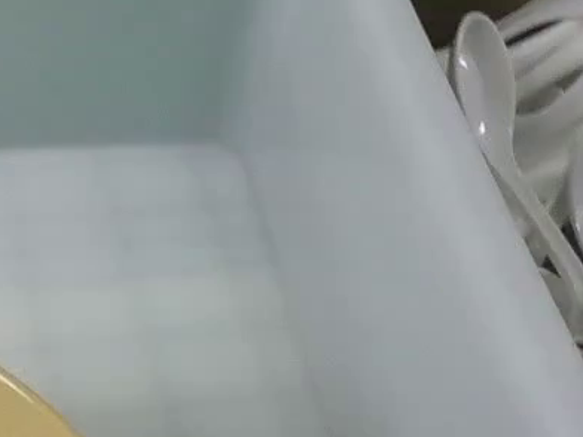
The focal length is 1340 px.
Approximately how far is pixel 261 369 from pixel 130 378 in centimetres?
5.9

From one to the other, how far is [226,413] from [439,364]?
0.124m

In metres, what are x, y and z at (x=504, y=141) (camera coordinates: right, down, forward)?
(0.100, -0.035, 0.657)

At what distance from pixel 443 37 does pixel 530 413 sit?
1.189ft

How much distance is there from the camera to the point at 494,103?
26.20 inches

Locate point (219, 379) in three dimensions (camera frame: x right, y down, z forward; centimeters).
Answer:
(-3.1, 7.0, 58.0)

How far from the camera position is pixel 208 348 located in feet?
1.941

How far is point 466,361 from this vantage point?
45.8 cm

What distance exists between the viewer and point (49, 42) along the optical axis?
642 millimetres

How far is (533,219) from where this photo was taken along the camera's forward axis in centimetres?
63.5

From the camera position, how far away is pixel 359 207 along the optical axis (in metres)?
0.546

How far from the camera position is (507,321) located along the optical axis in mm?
439

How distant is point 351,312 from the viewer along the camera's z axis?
1.805ft

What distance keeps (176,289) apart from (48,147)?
0.370 ft

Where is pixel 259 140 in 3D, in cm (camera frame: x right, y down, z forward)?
(-1.6, -3.8, 65.9)

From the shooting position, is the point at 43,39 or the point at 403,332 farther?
the point at 43,39

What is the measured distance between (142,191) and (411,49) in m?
0.172

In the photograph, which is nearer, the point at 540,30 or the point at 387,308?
the point at 387,308

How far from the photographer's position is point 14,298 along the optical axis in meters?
0.592

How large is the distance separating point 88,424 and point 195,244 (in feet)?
0.401
